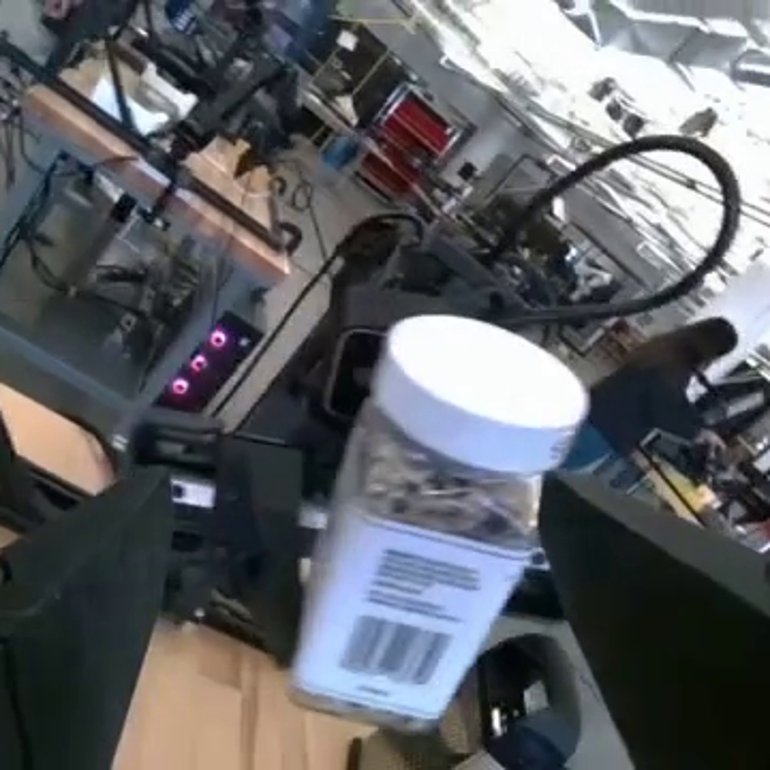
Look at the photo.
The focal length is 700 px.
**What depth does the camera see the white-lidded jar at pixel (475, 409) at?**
about 0.146 meters

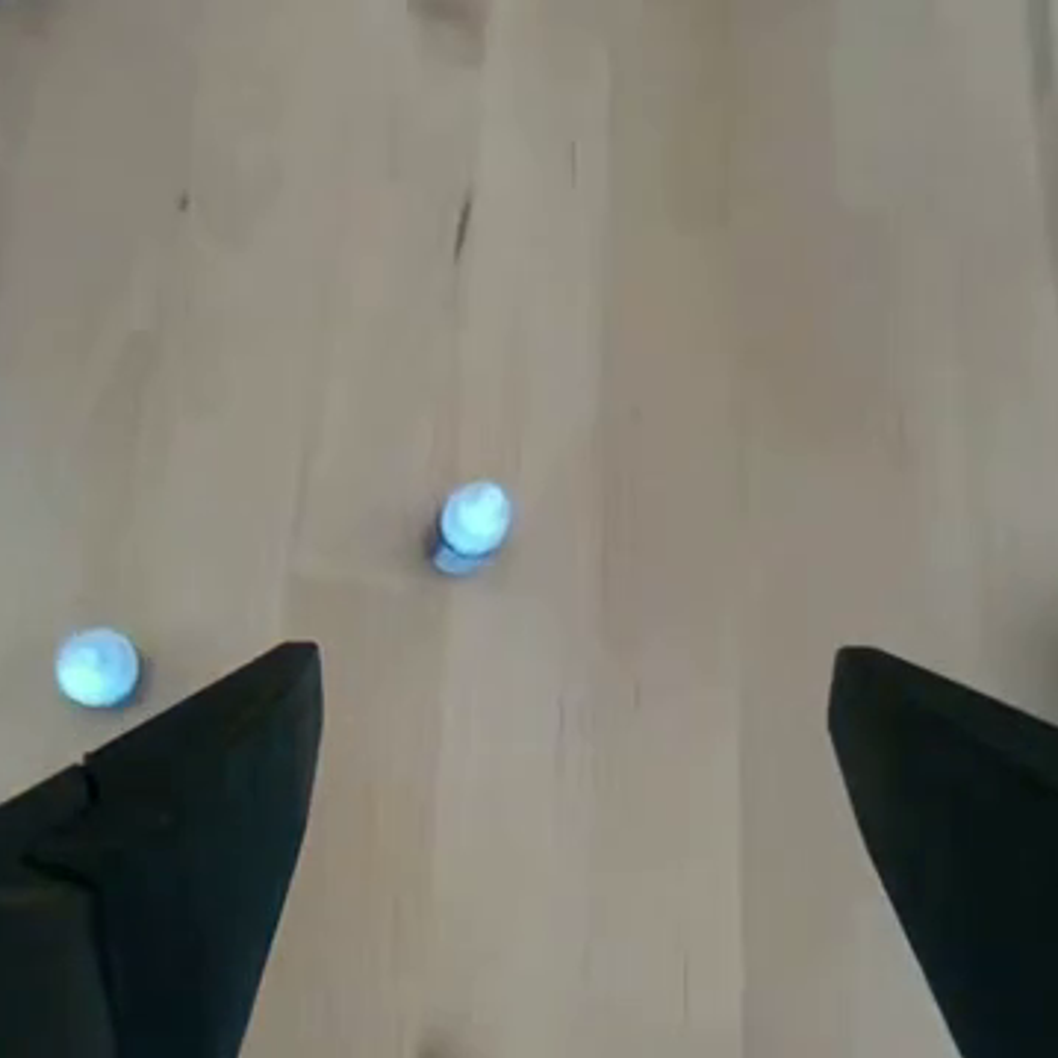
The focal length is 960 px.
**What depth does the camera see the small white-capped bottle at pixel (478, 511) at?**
about 0.252 meters

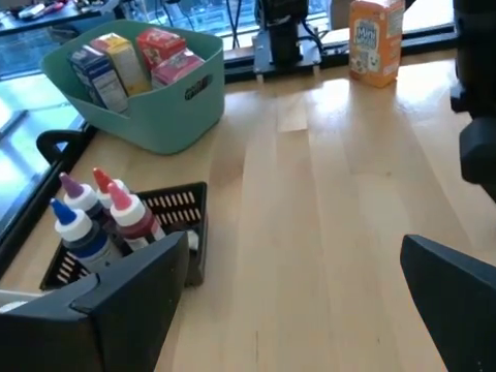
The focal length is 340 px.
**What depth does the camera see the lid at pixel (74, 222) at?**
about 0.298 meters

